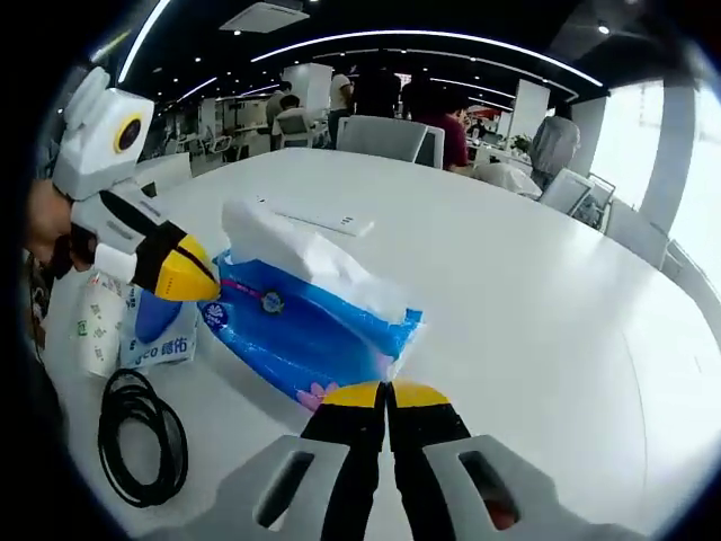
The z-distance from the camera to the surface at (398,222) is 39.5 centimetres.
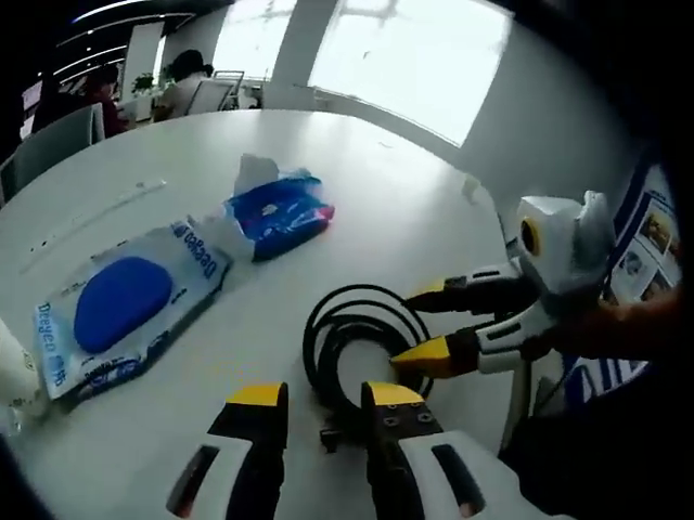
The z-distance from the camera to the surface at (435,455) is 4.9 centimetres.
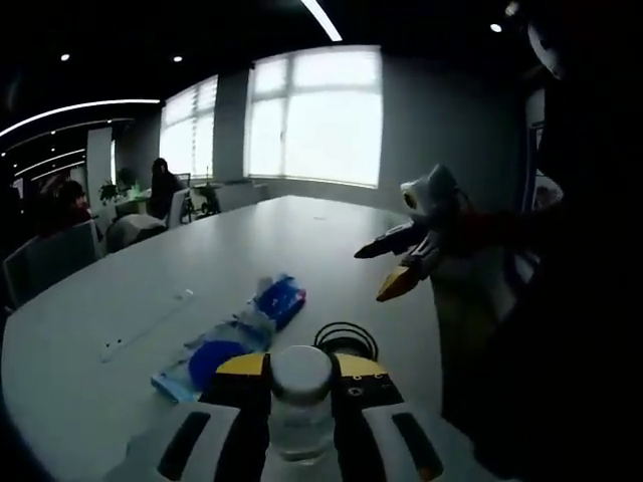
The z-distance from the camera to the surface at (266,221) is 109.8 centimetres.
